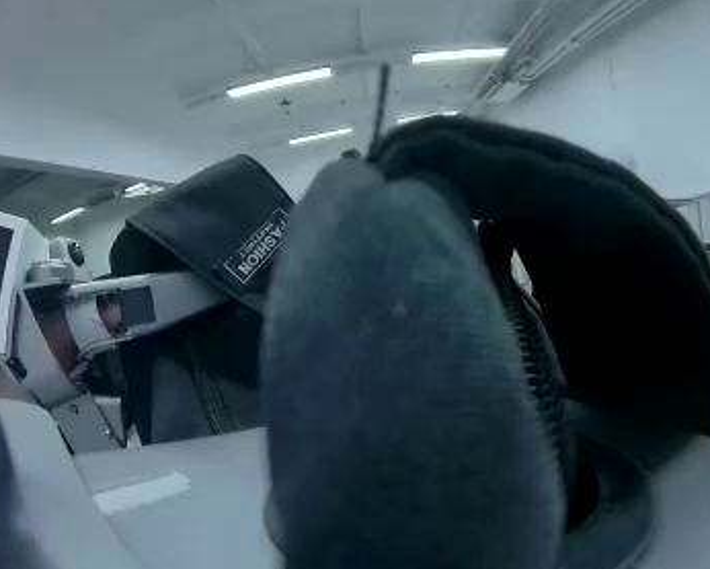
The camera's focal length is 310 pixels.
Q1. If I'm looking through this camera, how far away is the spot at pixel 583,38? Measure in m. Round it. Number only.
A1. 2.21

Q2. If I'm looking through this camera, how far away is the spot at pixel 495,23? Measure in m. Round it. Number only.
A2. 3.22

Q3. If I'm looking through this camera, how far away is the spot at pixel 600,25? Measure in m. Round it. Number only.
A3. 1.89

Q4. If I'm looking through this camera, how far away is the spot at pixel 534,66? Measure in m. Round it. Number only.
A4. 3.32

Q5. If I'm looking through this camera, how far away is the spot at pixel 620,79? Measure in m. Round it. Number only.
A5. 2.25

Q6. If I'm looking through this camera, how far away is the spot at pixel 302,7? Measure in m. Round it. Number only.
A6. 2.93

